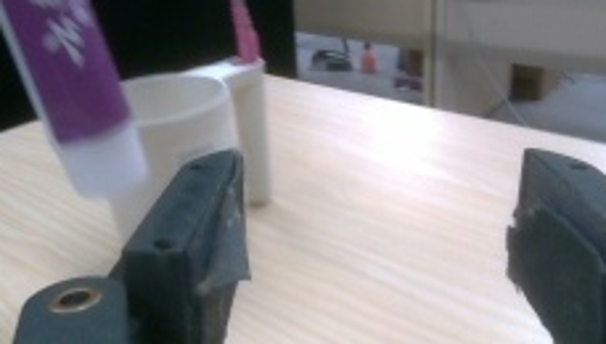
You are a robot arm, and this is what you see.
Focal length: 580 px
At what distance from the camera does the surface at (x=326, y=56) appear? 9.0 ft
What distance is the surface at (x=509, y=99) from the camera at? 7.5 ft
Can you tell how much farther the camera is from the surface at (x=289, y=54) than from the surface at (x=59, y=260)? 3.8 ft
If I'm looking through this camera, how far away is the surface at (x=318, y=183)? 1.4 ft
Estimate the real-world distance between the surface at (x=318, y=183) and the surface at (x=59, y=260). 0.6 ft
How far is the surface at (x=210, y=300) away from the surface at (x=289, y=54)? 4.8 ft
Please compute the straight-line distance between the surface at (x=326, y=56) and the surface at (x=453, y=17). 3.6 ft
